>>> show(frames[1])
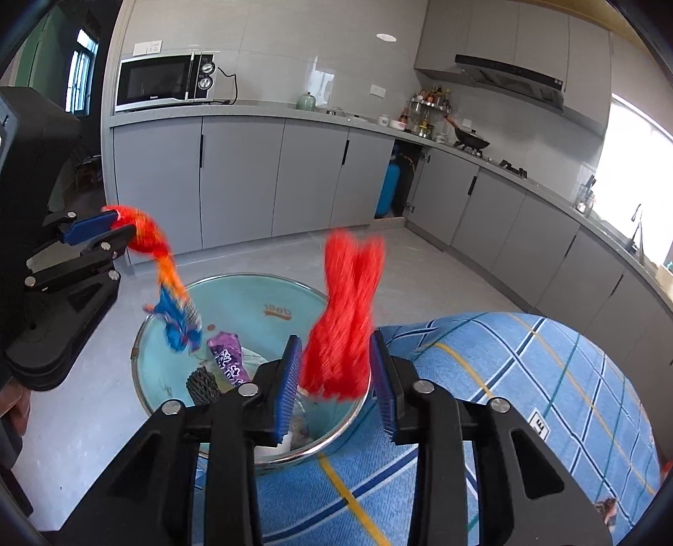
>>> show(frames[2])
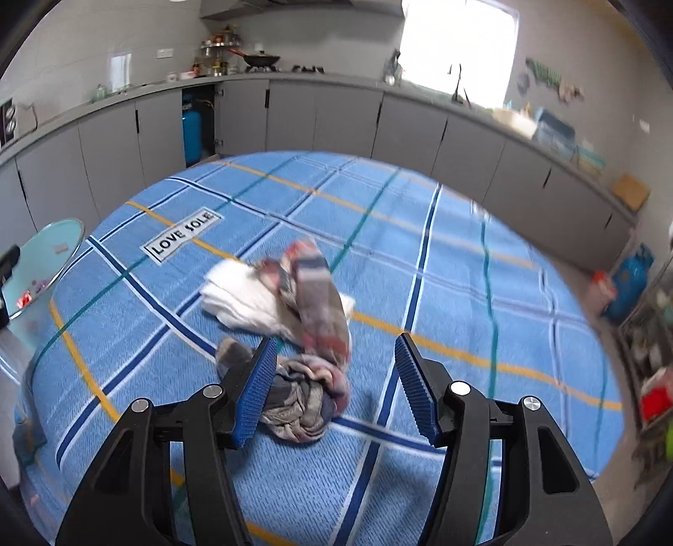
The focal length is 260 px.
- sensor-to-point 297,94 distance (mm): 1449
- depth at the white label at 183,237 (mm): 225
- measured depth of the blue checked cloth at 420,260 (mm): 249
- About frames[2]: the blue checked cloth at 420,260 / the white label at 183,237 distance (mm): 238
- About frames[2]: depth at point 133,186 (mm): 1154
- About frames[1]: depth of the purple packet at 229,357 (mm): 272
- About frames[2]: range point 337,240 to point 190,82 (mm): 1848
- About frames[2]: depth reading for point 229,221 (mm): 255
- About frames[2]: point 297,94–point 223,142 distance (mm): 775
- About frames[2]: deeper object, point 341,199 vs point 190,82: point 190,82
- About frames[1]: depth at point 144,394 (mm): 147
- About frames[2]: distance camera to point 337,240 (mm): 255
